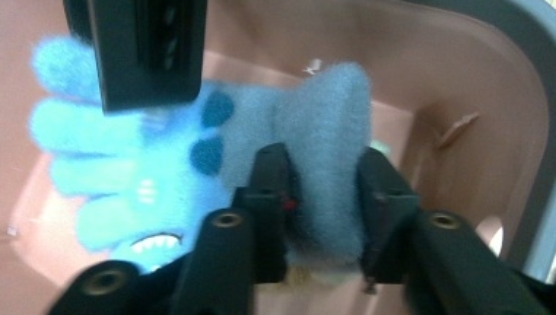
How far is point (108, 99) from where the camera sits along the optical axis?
0.066 m

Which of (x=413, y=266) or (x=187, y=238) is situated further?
(x=187, y=238)

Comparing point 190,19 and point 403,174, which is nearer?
point 190,19

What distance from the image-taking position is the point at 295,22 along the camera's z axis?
5.10 inches

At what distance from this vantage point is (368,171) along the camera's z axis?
0.083m

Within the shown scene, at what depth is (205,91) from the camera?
0.102 m

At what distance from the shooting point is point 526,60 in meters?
0.078

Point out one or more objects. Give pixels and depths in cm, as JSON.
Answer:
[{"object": "tub", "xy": [488, 79], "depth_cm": 9.8}]

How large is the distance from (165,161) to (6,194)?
0.185 metres

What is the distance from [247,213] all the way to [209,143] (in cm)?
3.4

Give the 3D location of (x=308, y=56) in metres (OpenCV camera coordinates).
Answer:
(0.015, -0.049, 0.154)

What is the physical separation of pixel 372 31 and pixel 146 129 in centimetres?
8.4

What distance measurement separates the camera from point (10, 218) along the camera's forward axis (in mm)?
218

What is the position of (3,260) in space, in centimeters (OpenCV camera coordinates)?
(-17.3, 6.5, 20.4)

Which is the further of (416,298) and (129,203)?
(129,203)

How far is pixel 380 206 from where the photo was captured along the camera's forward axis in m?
0.071

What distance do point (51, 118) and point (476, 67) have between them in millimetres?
136

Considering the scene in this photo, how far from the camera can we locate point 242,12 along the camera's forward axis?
0.141 metres
